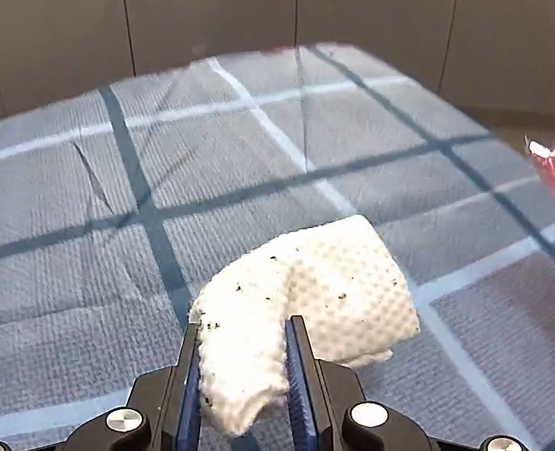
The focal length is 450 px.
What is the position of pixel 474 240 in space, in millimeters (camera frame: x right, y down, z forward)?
(116, 9, 247)

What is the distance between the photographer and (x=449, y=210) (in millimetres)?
265

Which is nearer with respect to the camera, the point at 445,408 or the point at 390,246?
the point at 445,408

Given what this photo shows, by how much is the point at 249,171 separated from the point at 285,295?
16.4 cm

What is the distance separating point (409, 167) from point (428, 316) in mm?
121

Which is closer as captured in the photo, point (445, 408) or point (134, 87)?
point (445, 408)

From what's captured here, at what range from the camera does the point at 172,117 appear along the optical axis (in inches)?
12.80

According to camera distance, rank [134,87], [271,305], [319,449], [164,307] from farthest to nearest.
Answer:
[134,87], [164,307], [271,305], [319,449]

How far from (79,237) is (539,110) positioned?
4.780 feet

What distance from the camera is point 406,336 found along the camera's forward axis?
14.3 cm

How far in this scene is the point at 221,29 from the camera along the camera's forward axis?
1052 mm

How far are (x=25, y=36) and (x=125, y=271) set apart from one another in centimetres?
110.5

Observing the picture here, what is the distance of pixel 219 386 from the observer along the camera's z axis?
103 millimetres

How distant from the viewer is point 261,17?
1038 millimetres

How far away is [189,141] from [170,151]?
0.017 meters

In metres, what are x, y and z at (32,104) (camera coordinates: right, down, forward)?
(-0.700, -0.352, 1.131)

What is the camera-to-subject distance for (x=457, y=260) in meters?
0.236

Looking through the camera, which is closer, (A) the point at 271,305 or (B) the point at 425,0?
(A) the point at 271,305

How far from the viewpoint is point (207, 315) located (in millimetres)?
116

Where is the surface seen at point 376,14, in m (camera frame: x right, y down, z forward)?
(0.261, -0.534, 1.043)

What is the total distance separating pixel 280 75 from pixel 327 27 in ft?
2.576

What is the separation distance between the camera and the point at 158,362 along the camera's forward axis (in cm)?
18.2

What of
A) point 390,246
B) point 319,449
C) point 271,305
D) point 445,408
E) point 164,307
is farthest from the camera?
point 390,246
